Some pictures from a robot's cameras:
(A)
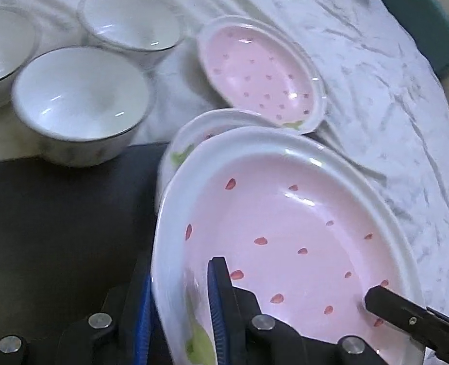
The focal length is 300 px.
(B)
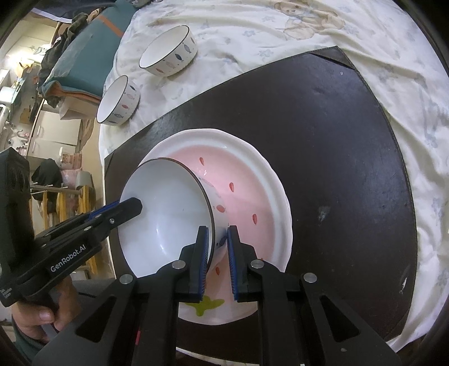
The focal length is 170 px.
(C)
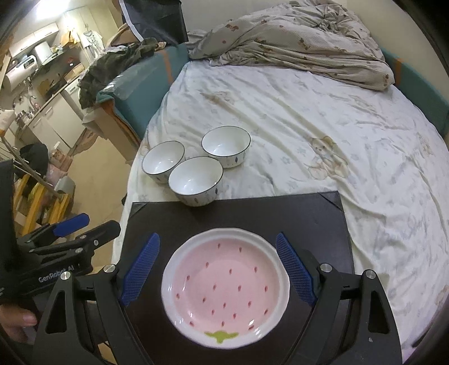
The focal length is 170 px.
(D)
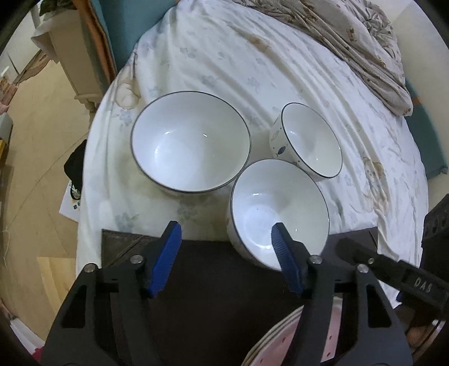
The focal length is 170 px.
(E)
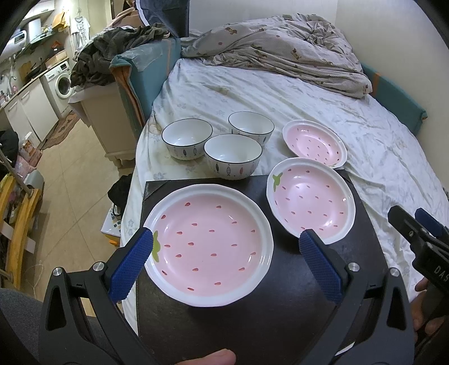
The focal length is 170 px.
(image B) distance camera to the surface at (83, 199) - 113.2 cm
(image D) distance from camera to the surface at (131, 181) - 17.0 cm
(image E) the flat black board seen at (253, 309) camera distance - 20.3 cm
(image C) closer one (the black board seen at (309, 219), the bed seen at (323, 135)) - the black board
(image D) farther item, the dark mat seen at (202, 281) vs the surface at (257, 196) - the surface at (257, 196)
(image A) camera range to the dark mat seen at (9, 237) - 18.6 cm
